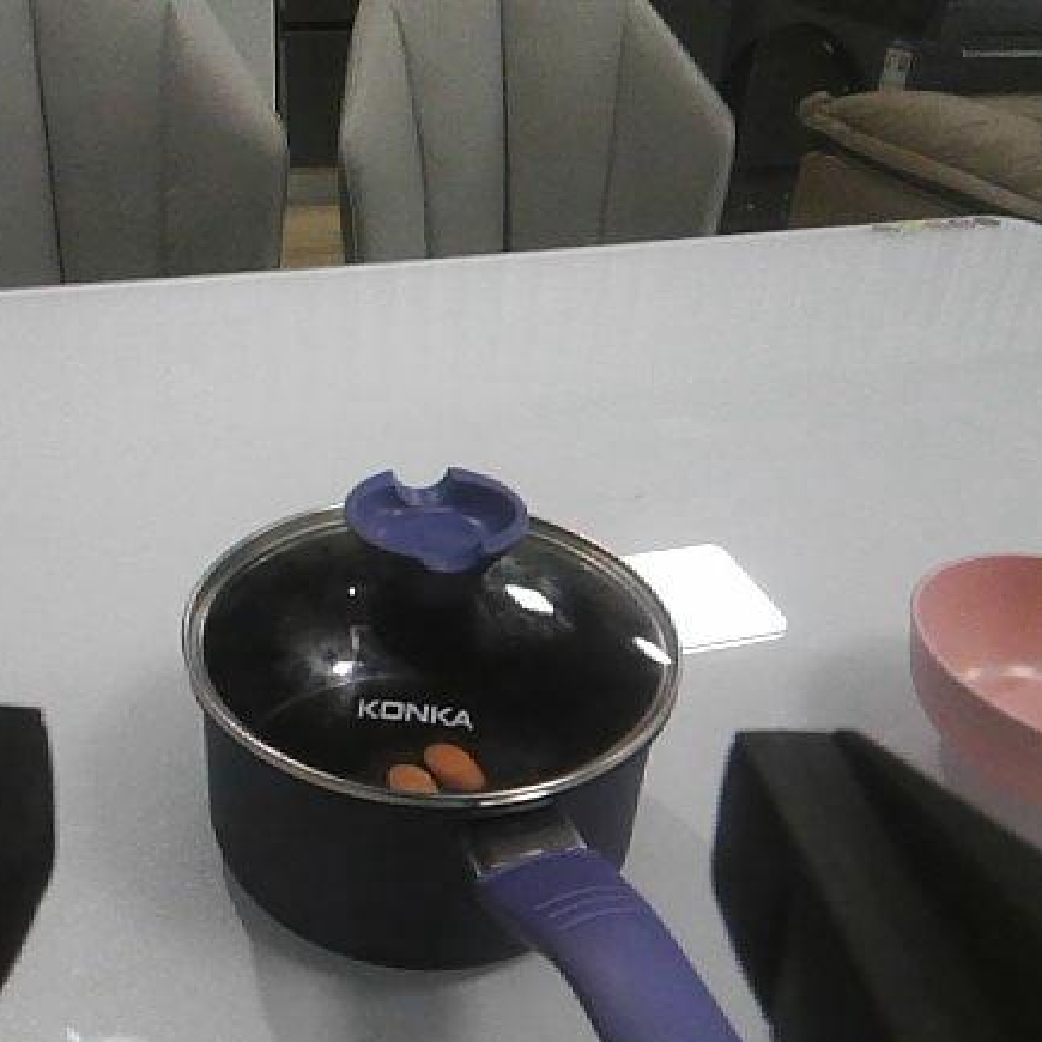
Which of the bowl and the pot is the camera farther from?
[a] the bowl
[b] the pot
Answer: a
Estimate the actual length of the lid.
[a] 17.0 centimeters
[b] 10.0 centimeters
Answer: a
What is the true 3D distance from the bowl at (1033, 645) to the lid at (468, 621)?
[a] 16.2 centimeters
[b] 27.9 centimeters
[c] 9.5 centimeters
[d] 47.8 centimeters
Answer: b
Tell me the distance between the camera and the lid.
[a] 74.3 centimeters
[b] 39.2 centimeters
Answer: b
